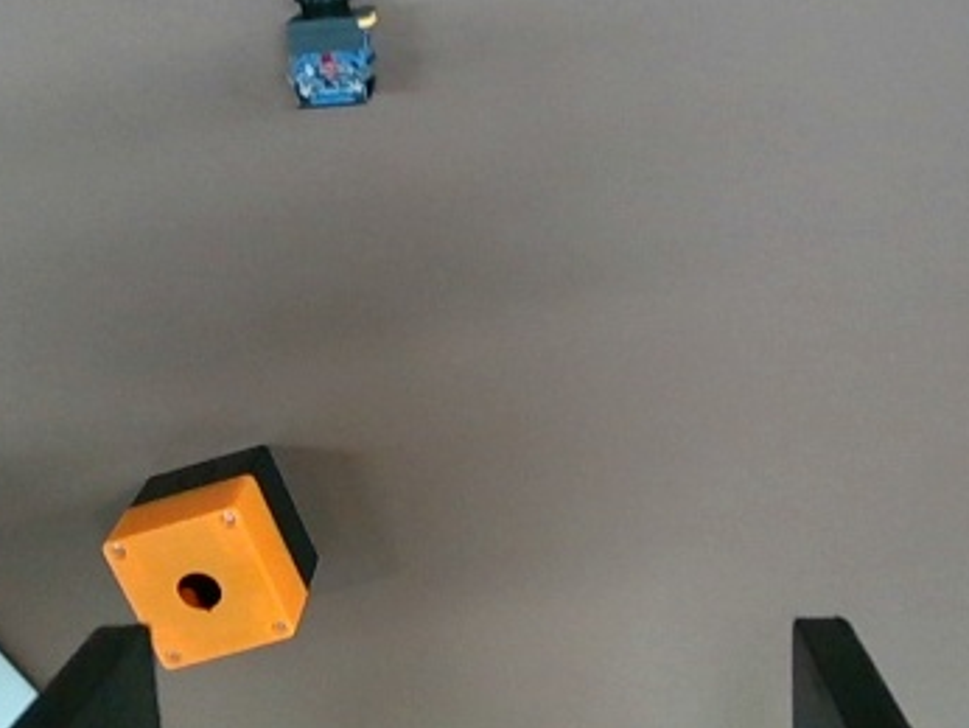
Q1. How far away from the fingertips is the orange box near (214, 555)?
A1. The orange box is located 39.9 centimetres from the end effector's fingertips.

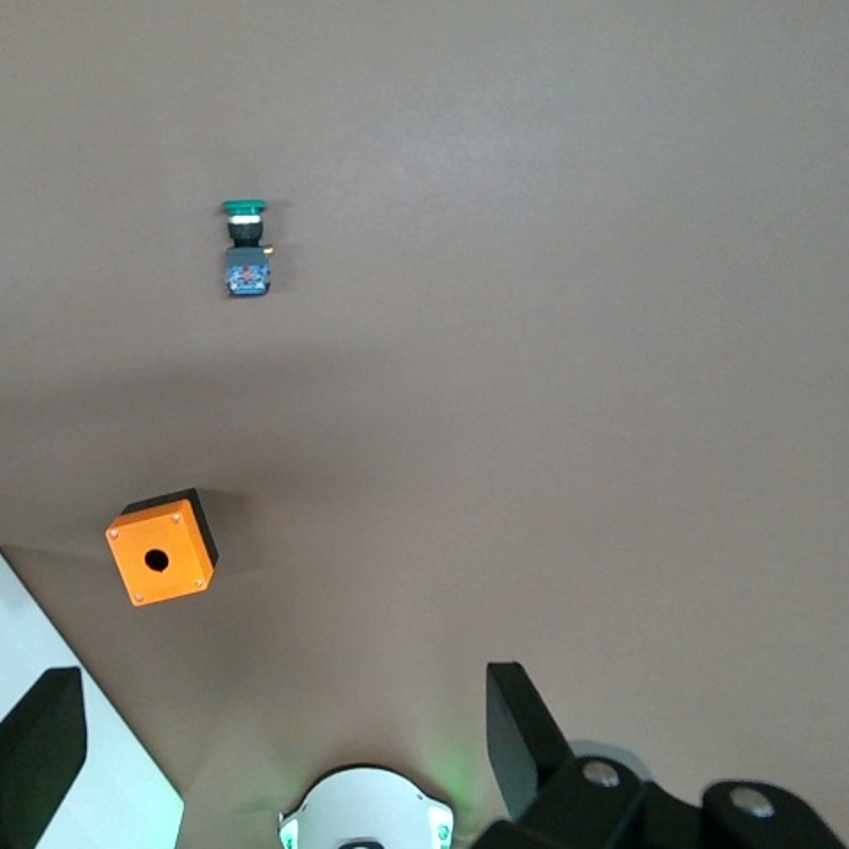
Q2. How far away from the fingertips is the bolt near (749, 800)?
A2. The bolt near (749, 800) is located 9.8 centimetres from the end effector's fingertips.

